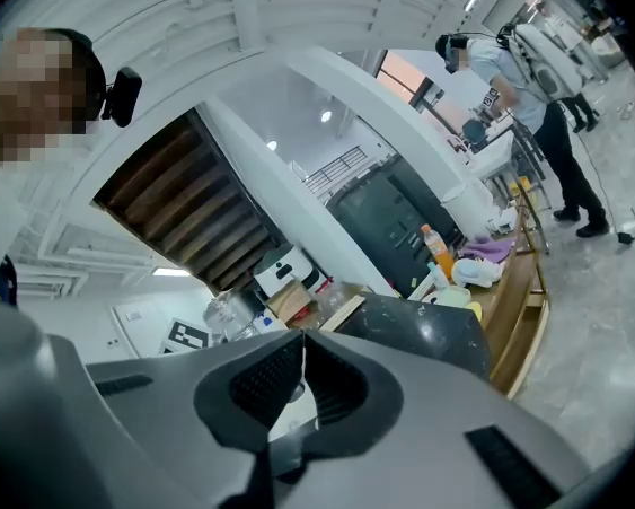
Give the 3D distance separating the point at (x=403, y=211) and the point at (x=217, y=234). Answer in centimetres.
Approximately 205.7 cm.
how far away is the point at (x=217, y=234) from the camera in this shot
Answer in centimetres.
It's 194.5 cm away.
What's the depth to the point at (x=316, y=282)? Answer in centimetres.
The point at (x=316, y=282) sits about 154.1 cm away.
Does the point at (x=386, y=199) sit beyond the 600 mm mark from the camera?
Yep.
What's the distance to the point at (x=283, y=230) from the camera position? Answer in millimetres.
I'd say 2349 mm.
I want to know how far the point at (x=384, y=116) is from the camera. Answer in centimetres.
93.7 cm, roughly.
